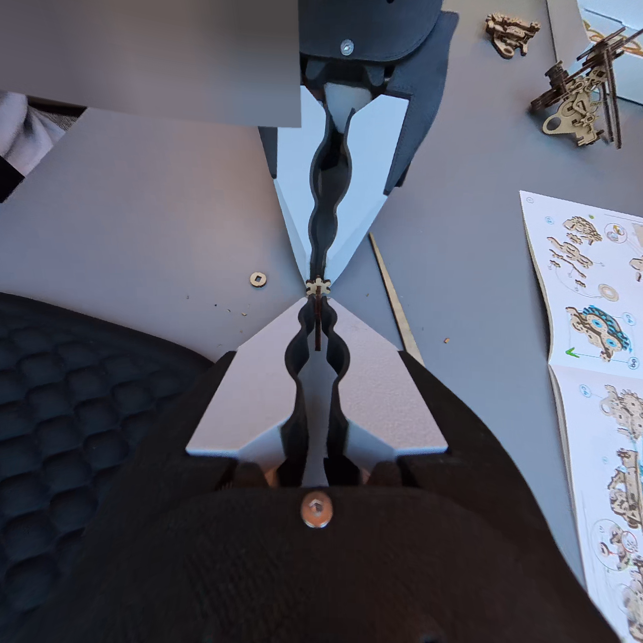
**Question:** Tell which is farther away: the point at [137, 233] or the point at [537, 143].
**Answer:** The point at [537, 143].

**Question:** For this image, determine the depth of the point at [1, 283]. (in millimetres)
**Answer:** 152 mm.

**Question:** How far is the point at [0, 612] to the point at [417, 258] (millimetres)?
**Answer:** 257 mm.

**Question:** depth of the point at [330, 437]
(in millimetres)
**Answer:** 144 mm.

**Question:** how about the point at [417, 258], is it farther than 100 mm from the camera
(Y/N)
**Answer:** Y.

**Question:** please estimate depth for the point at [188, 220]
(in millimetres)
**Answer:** 181 mm.

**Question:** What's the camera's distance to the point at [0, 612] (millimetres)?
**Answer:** 96 mm.

